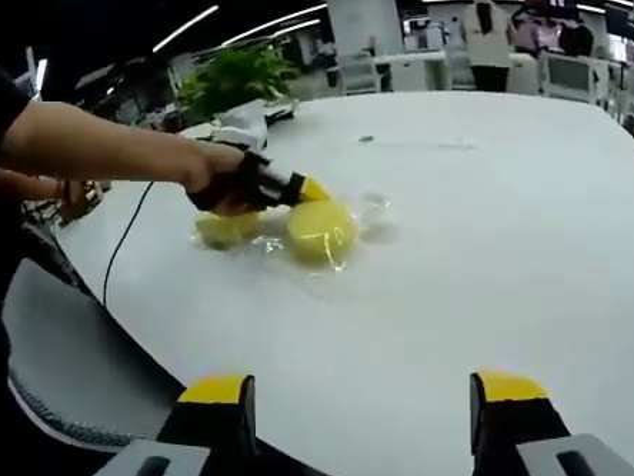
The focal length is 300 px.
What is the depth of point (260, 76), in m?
0.761
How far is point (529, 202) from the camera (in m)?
0.366
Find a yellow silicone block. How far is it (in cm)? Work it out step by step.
Location: (321, 229)
Endpoints: (287, 231), (357, 231)
Span in pixels = 357 − 287 = 70 px
Physical span ≈ 8.3 cm
Depth = focal length × physical span ÷ span in pixels = 300 × 8.3 ÷ 70 = 35.6 cm
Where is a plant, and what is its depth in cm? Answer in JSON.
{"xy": [242, 75], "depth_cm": 72.6}
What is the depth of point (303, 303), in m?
0.299
